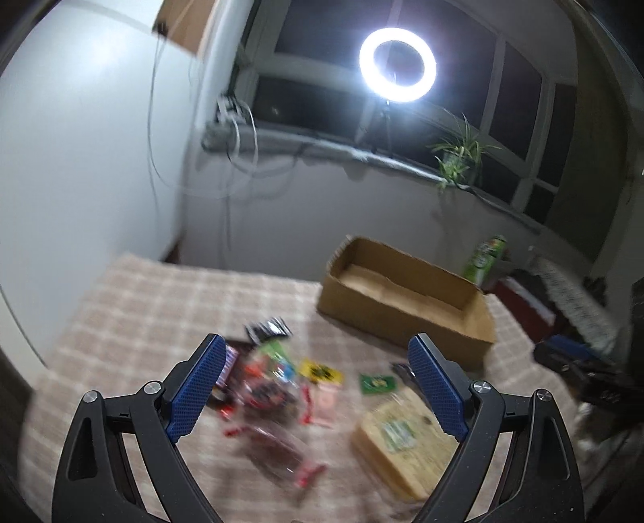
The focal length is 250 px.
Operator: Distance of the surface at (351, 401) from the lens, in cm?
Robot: 22.7 cm.
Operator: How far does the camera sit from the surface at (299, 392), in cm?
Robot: 20.0 cm.
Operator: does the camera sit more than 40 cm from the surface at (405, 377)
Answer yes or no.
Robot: No.
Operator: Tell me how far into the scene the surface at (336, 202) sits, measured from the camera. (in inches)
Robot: 28.3 in.
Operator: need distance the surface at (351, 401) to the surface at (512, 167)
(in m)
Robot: 2.206 m.
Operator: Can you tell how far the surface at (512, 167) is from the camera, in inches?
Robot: 56.7 in.
